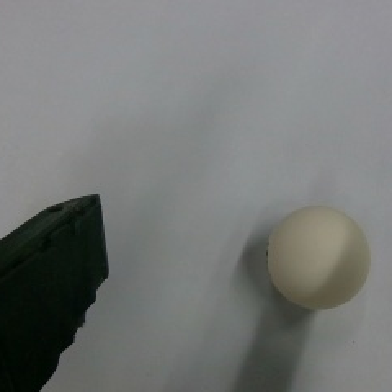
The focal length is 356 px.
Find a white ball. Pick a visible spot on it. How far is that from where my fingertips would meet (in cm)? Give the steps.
Where the fingertips would meet: pixel (276, 219), depth ≈ 11.4 cm
White ball: pixel (320, 255), depth ≈ 12.3 cm
Forward = object depth - fingertip depth = 12.3 - 11.4 = 0.9 cm
Right of the fingertips ≈ 1.6 cm
Down from the fingertips ≈ 1.3 cm
Distance = √(forward² + right² + down²) = √(0.9² + 1.6² + 1.3²) = 2.2 cm
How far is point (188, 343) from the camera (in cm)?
14.4
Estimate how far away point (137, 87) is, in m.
0.19
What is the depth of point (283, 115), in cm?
18.7
